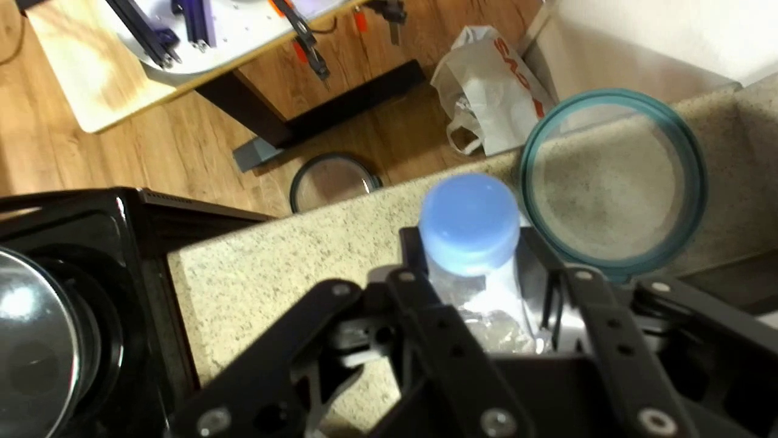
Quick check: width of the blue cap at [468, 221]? Approximately 3.2 cm
